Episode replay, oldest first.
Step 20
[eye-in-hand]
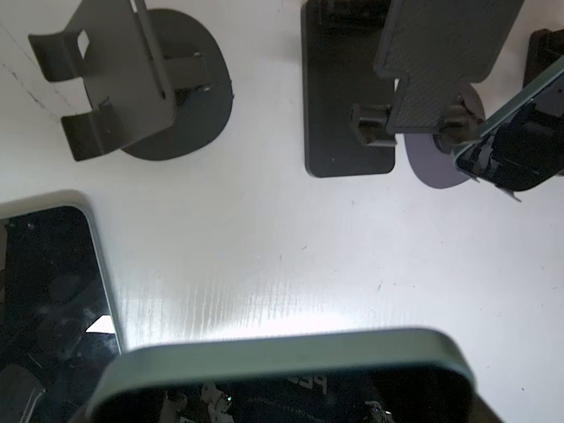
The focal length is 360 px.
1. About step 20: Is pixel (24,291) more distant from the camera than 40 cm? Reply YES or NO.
NO
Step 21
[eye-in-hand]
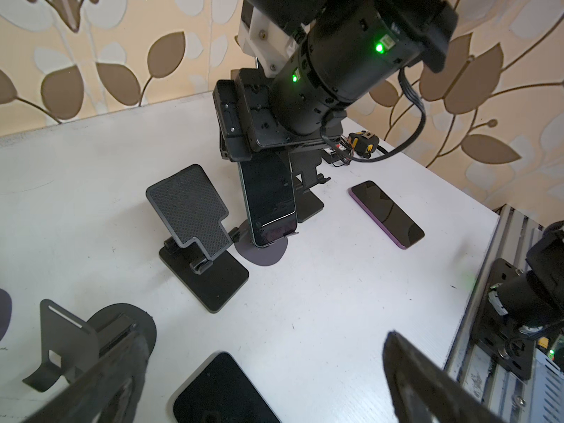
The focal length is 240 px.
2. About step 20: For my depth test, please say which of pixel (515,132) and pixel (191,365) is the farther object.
My answer is pixel (515,132).
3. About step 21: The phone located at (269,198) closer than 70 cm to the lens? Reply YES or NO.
YES
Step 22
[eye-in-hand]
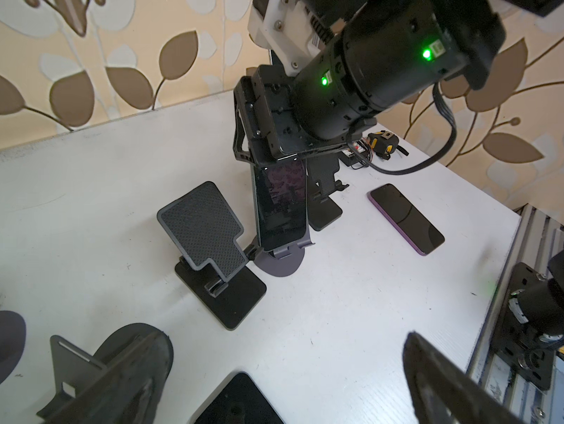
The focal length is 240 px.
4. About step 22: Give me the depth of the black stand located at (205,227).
Estimated at 25.0 cm.
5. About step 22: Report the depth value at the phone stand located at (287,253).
Roughly 31.4 cm from the viewpoint.
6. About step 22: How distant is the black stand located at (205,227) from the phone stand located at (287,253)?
It comes to 11.4 cm.
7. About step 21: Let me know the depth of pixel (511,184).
I'd say 58.9 cm.
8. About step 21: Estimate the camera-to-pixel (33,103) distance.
The depth is 40.9 cm.
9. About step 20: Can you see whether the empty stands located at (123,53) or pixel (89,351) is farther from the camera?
My answer is pixel (89,351).
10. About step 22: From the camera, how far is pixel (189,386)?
Estimated at 25.7 cm.
